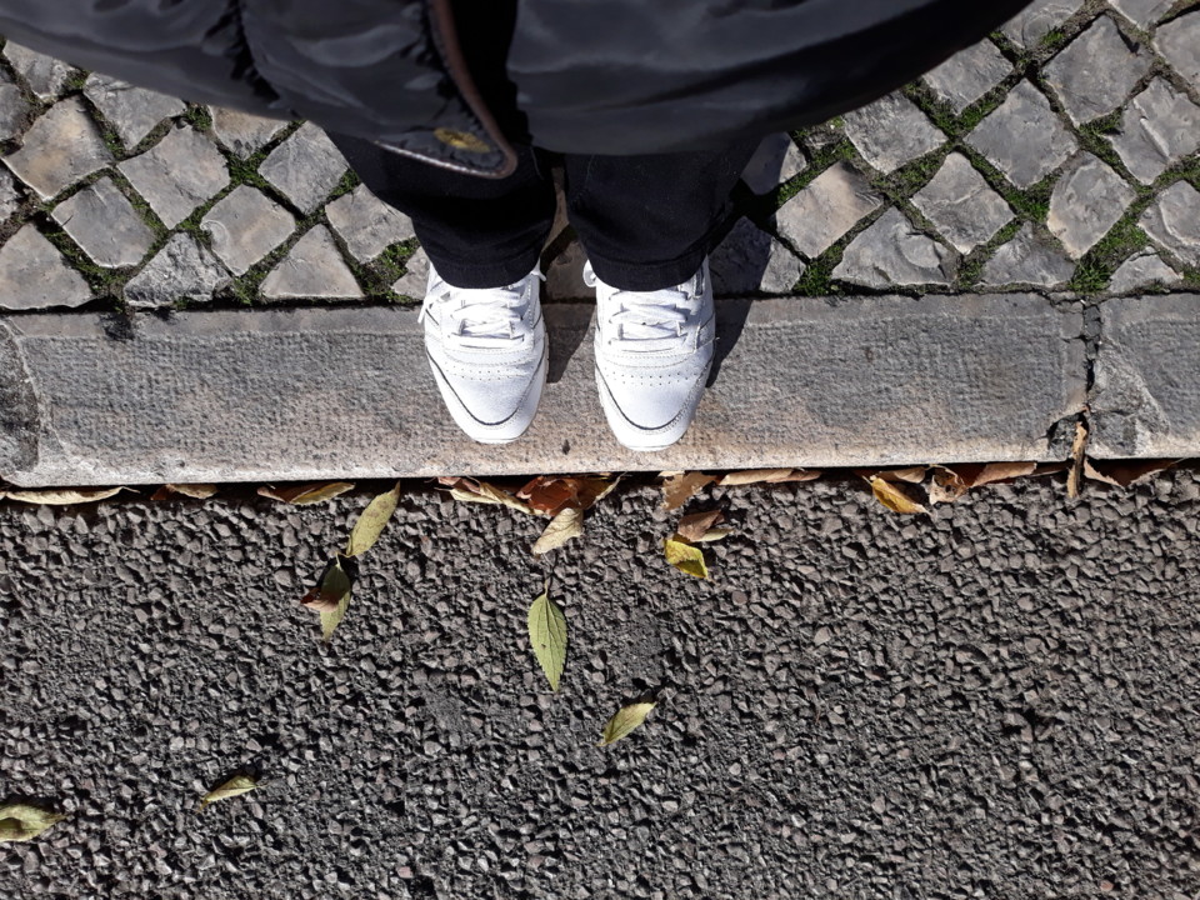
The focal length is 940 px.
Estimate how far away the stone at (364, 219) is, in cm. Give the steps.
Endpoints: (343, 195), (379, 256)
Actual size ≈ 6.4 cm
Size in the image = √((379 − 343)² + (256 − 195)²) = 71 px
Distance from the camera = focal length × actual size / size in the image = 940 × 6.4 / 71 = 84.7 cm
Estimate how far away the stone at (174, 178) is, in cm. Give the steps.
Endpoints: (142, 198), (214, 142)
Actual size ≈ 8.8 cm
Size in the image = √((214 − 142)² + (198 − 142)²) = 91 px
Distance from the camera = focal length × actual size / size in the image = 940 × 8.8 / 91 = 90.9 cm
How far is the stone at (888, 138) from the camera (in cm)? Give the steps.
Endpoints: (855, 149), (925, 114)
Actual size ≈ 8.4 cm
Size in the image = √((925 − 855)² + (149 − 114)²) = 78 px
Distance from the camera = focal length × actual size / size in the image = 940 × 8.4 / 78 = 101.2 cm
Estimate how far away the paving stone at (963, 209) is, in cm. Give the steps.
Endpoints: (933, 175), (992, 238)
Actual size ≈ 9.2 cm
Size in the image = √((992 − 933)² + (238 − 175)²) = 86 px
Distance from the camera = focal length × actual size / size in the image = 940 × 9.2 / 86 = 100.6 cm
